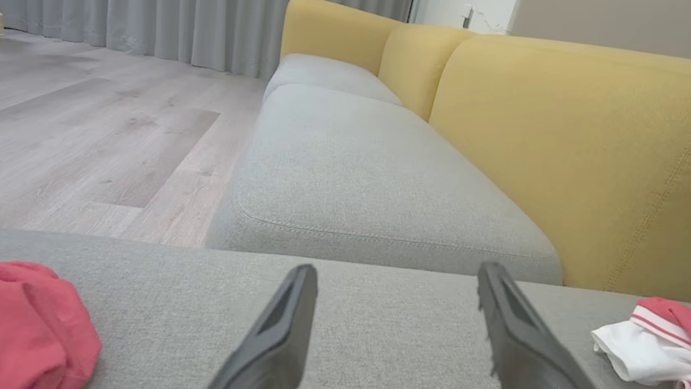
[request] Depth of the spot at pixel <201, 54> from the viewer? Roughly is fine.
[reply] 3533 millimetres.
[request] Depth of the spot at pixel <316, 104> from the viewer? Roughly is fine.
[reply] 1153 millimetres.
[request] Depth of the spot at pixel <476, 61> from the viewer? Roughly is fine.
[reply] 1266 millimetres.
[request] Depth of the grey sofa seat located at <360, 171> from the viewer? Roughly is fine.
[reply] 710 millimetres.
